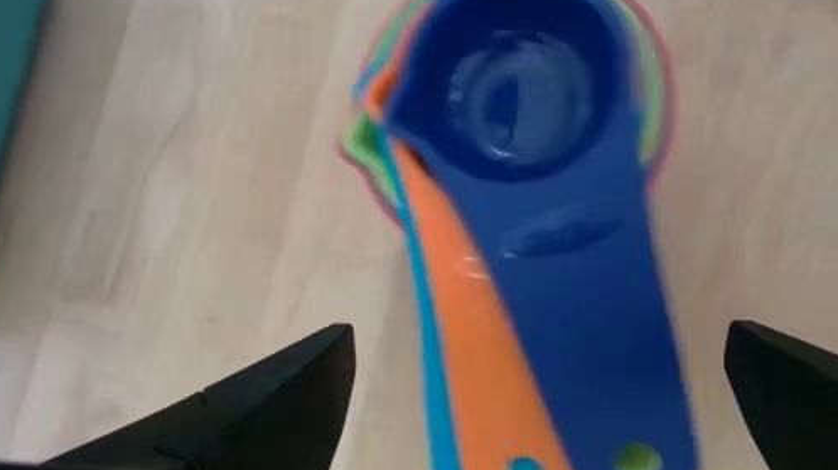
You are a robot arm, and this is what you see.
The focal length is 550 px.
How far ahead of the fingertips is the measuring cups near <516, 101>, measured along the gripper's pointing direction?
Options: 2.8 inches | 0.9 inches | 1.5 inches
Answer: 1.5 inches
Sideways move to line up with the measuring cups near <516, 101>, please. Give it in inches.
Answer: 0.2 inches left.
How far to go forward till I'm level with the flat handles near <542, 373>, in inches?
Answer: 0.3 inches.
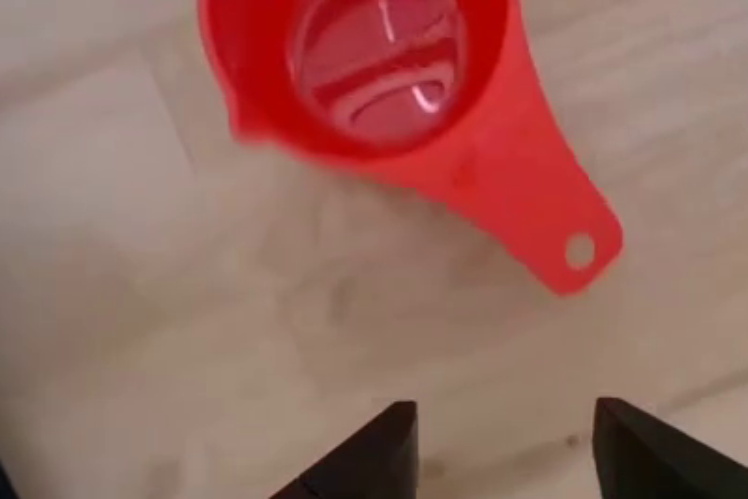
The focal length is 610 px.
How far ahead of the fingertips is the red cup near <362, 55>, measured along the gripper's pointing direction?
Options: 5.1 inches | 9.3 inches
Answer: 5.1 inches
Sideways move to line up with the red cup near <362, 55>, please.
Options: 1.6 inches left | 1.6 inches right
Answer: 1.6 inches left
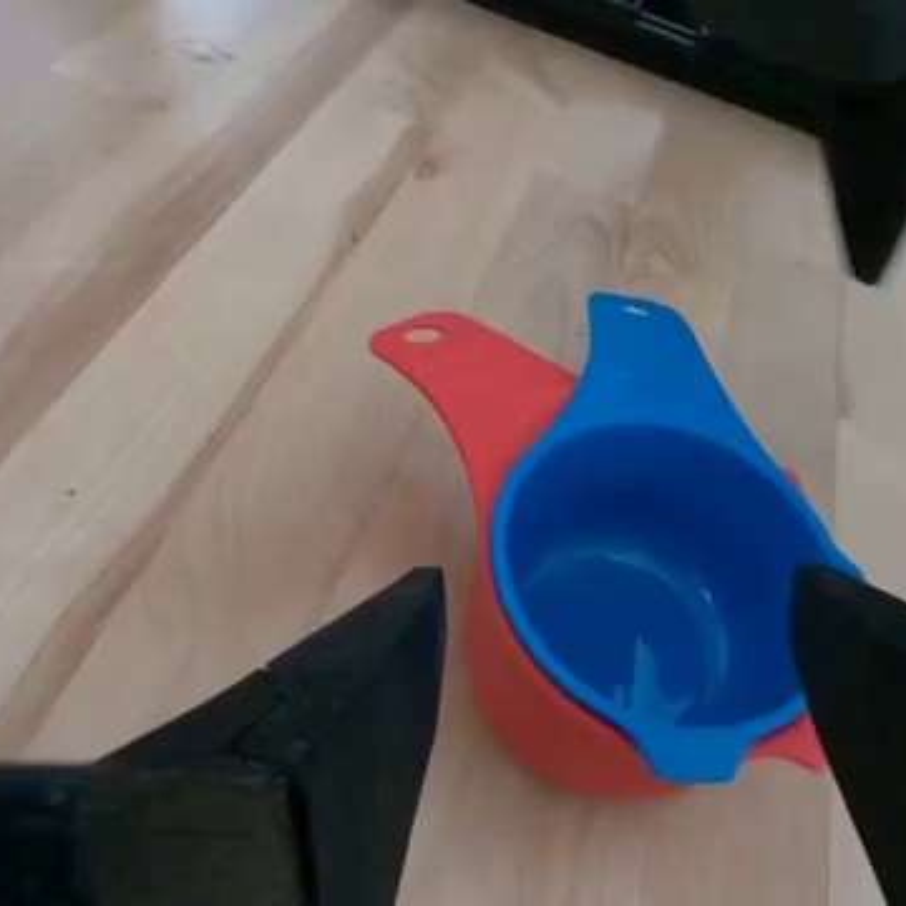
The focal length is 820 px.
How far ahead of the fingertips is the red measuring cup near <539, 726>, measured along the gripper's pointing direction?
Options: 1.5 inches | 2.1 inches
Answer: 2.1 inches
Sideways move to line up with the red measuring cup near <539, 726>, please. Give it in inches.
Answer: 0.4 inches left.
